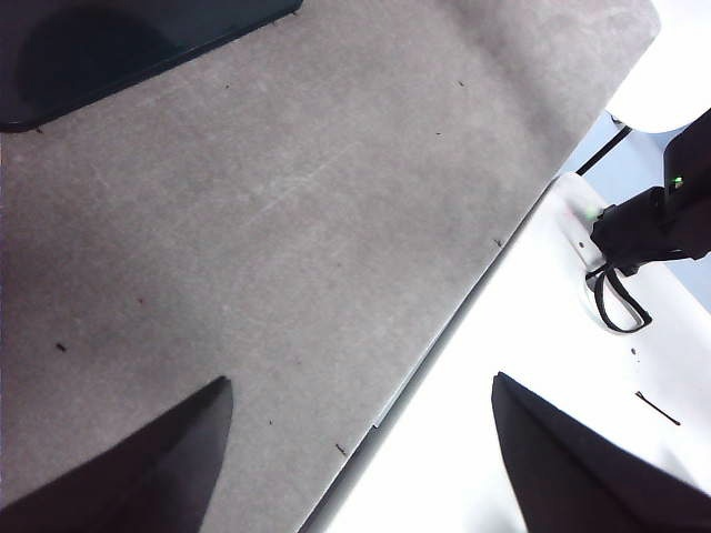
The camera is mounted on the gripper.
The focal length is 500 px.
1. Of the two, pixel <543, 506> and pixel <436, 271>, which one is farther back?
pixel <436, 271>
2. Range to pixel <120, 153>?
Estimated at 0.294 m.
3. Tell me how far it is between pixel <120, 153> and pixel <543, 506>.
I get 0.287 m.
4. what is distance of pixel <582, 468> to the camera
About 0.079 m from the camera.
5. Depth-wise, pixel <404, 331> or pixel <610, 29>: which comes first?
Pretty sure it's pixel <404, 331>.
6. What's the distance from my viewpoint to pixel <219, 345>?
About 0.283 m from the camera.
